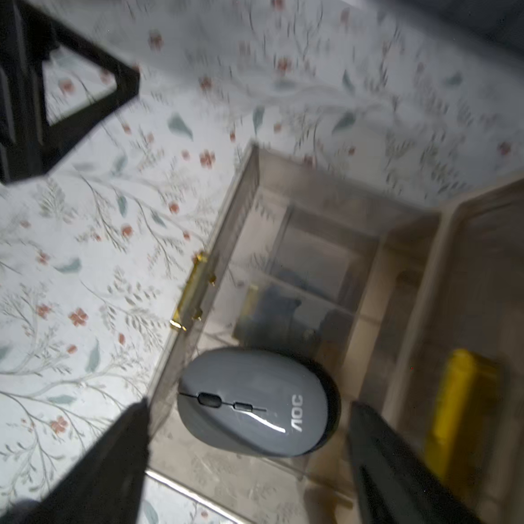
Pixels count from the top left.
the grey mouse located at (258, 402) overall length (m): 0.107
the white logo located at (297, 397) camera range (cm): 19.7
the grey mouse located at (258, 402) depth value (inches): 7.8
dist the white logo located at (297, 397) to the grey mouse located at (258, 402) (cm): 2.6
